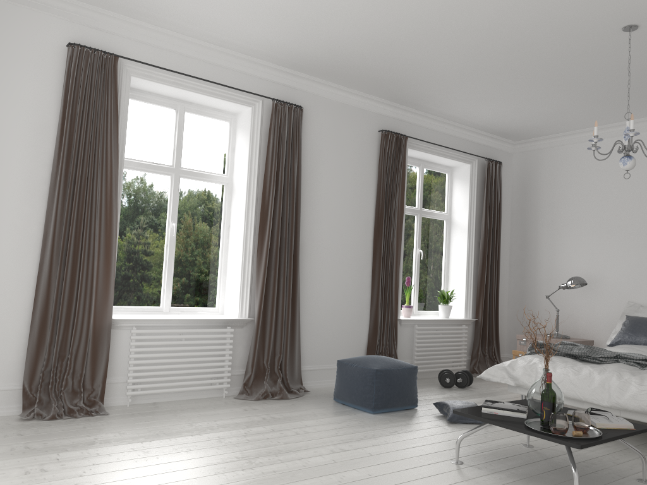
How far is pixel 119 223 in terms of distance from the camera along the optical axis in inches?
174

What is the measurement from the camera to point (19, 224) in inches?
157

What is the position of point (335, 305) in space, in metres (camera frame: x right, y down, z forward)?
(0.12, 0.64, 5.68)

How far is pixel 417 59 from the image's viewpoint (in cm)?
490

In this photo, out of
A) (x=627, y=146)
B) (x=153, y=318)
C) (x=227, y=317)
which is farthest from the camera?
(x=227, y=317)

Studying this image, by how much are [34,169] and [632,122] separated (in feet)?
13.8

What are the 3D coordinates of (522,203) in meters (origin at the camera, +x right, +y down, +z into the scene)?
(2.62, -0.51, 7.37)

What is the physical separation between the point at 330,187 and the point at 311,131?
1.92 ft

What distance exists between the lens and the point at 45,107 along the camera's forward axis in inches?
161

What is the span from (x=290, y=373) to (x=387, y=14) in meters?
3.17

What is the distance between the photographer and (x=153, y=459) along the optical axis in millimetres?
3163

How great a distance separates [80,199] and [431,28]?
294 centimetres

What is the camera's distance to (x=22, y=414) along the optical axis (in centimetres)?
385

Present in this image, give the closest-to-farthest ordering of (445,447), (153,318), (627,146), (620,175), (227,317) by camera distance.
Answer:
1. (445,447)
2. (627,146)
3. (153,318)
4. (227,317)
5. (620,175)

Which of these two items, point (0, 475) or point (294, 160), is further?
point (294, 160)

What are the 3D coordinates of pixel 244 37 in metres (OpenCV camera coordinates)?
(-0.66, -1.70, 4.64)

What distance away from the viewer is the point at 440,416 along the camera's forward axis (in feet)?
15.0

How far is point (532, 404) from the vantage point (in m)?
3.36

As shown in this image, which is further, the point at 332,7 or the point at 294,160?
the point at 294,160

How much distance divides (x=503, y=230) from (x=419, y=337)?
6.96 feet

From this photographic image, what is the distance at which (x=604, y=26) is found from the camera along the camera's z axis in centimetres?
411

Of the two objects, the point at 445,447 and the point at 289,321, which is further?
the point at 289,321

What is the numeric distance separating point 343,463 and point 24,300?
251 cm
